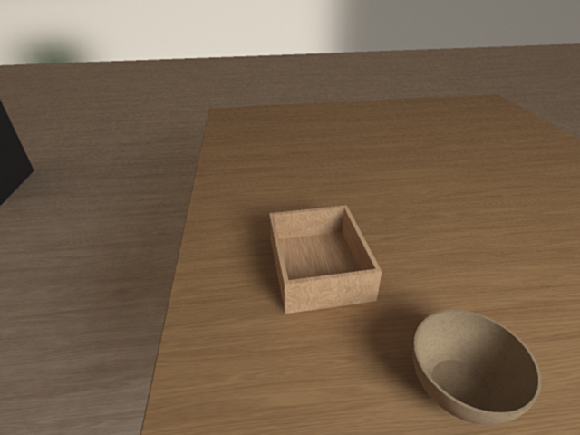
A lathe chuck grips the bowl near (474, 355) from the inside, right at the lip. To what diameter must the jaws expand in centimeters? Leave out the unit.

11.3

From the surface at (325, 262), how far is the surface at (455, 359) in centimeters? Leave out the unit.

21.9

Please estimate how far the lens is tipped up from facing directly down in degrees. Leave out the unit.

54

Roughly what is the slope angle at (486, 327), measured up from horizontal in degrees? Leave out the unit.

83

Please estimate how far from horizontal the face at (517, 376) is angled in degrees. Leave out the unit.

65

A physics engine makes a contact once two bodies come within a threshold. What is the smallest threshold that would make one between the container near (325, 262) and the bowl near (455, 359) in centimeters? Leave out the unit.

8.5

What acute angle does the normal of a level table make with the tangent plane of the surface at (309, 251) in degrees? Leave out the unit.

90

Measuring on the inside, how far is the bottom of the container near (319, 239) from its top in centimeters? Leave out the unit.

5.0

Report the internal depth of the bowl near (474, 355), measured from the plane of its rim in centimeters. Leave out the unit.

5.4

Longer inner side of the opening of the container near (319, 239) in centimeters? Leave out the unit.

14.6

